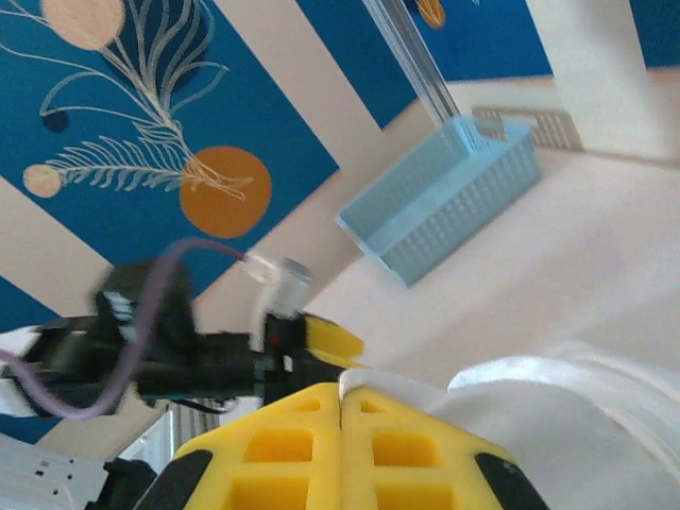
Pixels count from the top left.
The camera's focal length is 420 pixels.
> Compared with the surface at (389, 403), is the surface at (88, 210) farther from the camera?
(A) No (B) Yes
(B)
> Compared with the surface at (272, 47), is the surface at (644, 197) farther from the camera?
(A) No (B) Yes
(A)
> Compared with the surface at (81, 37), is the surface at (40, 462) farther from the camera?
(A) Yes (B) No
(B)
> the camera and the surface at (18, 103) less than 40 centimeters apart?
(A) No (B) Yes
(A)
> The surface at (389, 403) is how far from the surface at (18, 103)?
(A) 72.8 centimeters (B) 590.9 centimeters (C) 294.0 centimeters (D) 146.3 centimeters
(A)
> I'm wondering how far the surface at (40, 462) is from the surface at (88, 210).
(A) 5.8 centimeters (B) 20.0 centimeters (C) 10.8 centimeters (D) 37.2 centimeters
(D)
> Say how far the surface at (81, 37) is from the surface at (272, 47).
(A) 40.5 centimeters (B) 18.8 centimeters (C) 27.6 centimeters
(C)
